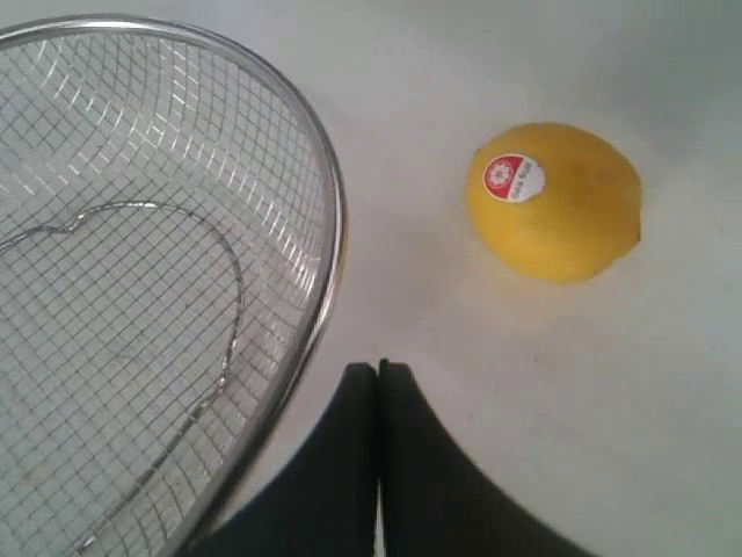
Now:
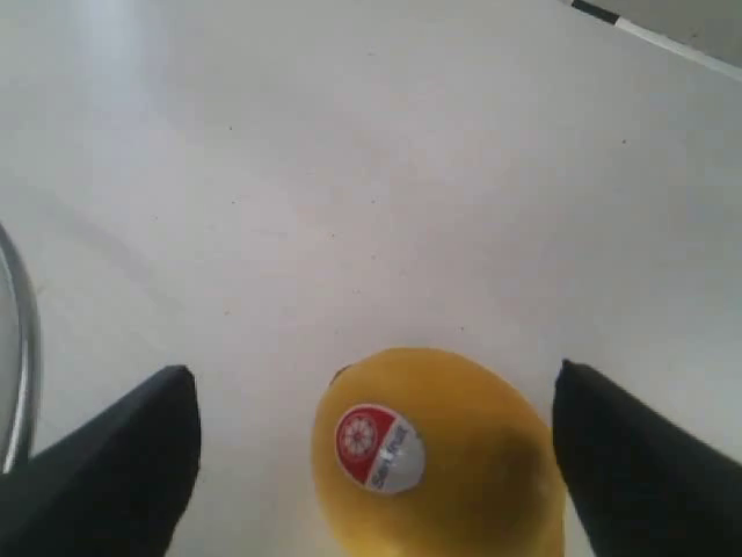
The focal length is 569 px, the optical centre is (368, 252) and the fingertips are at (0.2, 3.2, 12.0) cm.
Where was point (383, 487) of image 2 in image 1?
[518, 198]
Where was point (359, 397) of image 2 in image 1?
[498, 152]
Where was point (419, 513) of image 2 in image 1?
[542, 208]
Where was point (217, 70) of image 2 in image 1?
out of view
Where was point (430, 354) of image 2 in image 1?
[544, 123]
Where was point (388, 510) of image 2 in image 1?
[523, 210]
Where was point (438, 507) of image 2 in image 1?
[555, 203]
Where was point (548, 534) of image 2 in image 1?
[631, 219]
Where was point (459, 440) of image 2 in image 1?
[567, 165]
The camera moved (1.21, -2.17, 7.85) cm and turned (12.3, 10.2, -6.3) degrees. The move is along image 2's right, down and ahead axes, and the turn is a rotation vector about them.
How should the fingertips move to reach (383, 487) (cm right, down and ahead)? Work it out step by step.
Match in image 1: (518, 198)
Lens distortion: small
Without the rotation = (518, 198) rotated by (-12.3, -10.2, 6.3) degrees = (412, 331)
Shift in y = 331 - 487 = -156 px
Pixels from centre = 331 - 252 = 79 px
Depth = (focal length · move down - pixels from centre · move ahead) / shift = (569 · (-2.17) - 79 · 7.85) / (-156) = (-1234.73 - 620.15) / (-156) = -1854.88 / (-156) = 11.9 cm
Right of the camera = (x - centre x) · depth / focal length = (383 - 368) · 11.9 / 569 = 0.3 cm
Down from the camera = (y - centre y) · depth / focal length = (487 - 252) · 11.9 / 569 = 4.9 cm
Offset = (right, down, depth) - fingertips = (0.3, 4.9, 11.9) - (0.2, 3.2, 12.0) = (0.1, 1.7, -0.1) cm
Is that point where the fingertips would close? maybe
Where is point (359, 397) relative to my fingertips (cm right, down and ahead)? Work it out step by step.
Match in image 1: (498, 152)
Lens distortion: small
Without the rotation = (498, 152) rotated by (-12.3, -10.2, 6.3) degrees = (397, 285)
Shift in y = 285 - 397 = -112 px
Pixels from centre = 285 - 252 = 33 px
Depth = (focal length · move down - pixels from centre · move ahead) / shift = (569 · (-2.17) - 33 · 7.85) / (-112) = (-1234.73 - 259.05) / (-112) = -1493.78 / (-112) = 13.3 cm
Right of the camera = (x - centre x) · depth / focal length = (359 - 368) · 13.3 / 569 = -0.2 cm
Down from the camera = (y - centre y) · depth / focal length = (397 - 252) · 13.3 / 569 = 3.4 cm
Offset = (right, down, depth) - fingertips = (-0.2, 3.4, 13.3) - (0.2, 3.2, 12.0) = (-0.4, 0.2, 1.3) cm
Is that point where the fingertips would close? maybe
